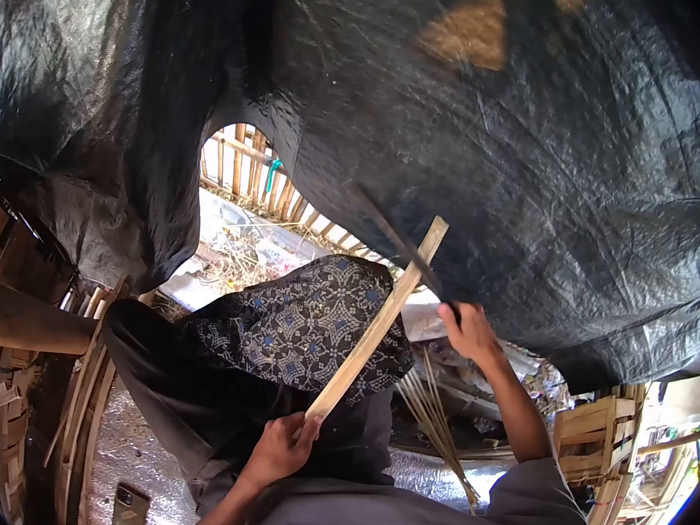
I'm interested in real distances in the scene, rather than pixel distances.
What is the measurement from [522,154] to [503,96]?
12.6cm

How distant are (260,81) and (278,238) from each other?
0.739 metres

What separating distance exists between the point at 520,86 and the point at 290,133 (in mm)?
503

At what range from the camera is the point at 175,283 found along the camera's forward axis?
95.5cm

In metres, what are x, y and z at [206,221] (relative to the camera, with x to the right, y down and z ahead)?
(-0.666, -0.188, 1.157)

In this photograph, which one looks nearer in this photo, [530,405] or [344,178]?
[530,405]

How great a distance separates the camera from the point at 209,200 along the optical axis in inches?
45.49

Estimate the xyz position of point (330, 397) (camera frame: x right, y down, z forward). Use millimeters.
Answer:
(-23, 178, 334)

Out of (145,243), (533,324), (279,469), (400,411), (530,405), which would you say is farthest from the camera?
(400,411)

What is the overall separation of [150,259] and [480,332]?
717mm

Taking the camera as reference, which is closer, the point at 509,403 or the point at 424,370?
the point at 509,403

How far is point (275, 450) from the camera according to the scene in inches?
10.40

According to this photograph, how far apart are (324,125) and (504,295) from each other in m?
0.679

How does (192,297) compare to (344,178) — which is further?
(192,297)

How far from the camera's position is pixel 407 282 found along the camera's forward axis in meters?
0.398

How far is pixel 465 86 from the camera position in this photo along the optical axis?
35.8 centimetres

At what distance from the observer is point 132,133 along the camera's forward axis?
0.270m

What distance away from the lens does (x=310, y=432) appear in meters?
0.302

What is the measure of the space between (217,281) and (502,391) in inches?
42.54

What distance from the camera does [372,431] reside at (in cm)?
37.8

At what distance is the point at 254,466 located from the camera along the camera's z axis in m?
0.251

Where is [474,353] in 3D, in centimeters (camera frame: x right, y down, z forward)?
(19.1, 14.0, 38.0)

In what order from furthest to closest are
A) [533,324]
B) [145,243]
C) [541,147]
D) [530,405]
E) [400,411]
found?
[400,411] → [533,324] → [145,243] → [541,147] → [530,405]
